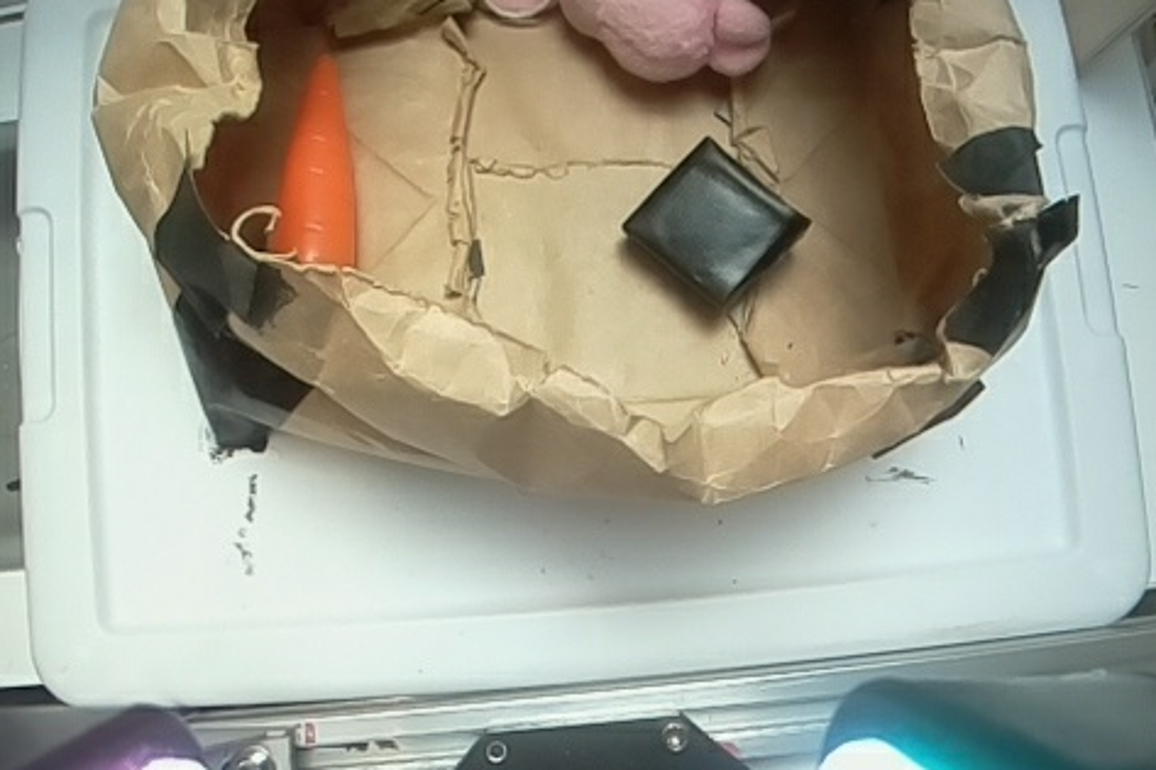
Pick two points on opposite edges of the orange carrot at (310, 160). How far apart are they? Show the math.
Real size ≈ 2.4 cm
Opposite edges: (284, 160), (353, 160)
Size in the image = 353 - 284 = 69 px
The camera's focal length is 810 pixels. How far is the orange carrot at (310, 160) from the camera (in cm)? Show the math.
Distance from the camera = focal length × real size / size in the image = 810 × 2.4 / 69 = 28.2 cm
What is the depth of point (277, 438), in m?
0.299
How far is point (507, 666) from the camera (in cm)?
28.8
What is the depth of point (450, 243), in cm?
29.9
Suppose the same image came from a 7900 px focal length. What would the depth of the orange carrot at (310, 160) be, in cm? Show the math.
Distance from the camera = focal length × real size / size in the image = 7900 × 2.4 / 69 = 274.8 cm
